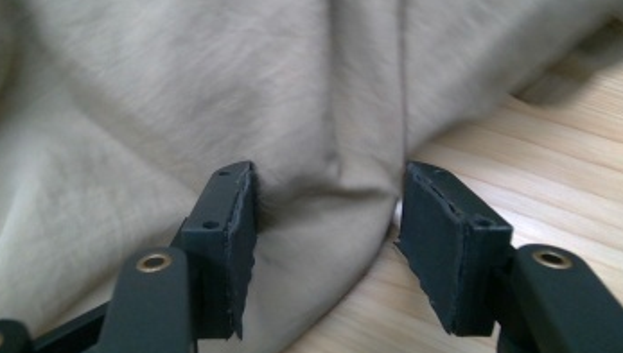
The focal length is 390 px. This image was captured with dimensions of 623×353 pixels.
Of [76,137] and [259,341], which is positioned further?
[76,137]

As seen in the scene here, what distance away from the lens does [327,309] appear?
0.090m

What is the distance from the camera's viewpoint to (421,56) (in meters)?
0.108

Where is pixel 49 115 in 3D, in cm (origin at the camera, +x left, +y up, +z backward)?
(8.2, 1.9, -11.7)

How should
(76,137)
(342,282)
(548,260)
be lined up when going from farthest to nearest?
(76,137), (342,282), (548,260)

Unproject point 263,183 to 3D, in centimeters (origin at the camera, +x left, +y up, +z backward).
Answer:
(1.2, -0.2, -9.6)

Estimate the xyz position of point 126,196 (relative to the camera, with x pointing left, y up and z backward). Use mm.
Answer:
(49, -5, -102)

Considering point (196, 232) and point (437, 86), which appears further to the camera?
point (437, 86)

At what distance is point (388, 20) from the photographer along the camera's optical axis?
0.108 meters

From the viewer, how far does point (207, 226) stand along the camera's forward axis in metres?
0.072

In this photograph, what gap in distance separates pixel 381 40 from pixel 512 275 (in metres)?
0.070

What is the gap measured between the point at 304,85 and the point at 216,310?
0.059m

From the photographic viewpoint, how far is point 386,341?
4.00 inches

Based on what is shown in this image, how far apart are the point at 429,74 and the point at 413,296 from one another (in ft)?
0.198

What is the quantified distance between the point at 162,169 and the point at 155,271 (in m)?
0.052

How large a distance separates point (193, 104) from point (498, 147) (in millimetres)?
96

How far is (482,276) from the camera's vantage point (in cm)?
7.0

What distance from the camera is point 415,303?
106 millimetres

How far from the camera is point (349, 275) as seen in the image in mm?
91

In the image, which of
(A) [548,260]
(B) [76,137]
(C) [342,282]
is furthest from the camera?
(B) [76,137]

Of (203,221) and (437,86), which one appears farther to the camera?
(437,86)

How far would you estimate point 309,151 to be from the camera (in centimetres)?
9.7

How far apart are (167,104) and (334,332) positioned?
7.5 cm
